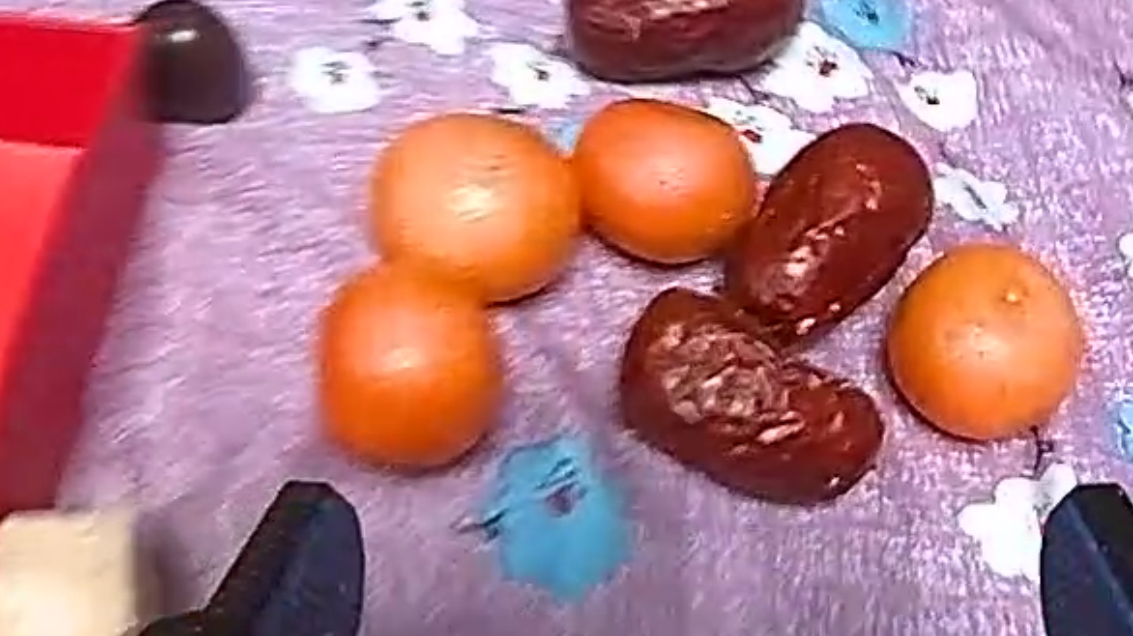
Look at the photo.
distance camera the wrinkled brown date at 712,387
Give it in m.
0.181
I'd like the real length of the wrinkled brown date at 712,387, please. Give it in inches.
1.7
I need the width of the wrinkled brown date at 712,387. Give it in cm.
2.4
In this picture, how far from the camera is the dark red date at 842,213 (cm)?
20.7
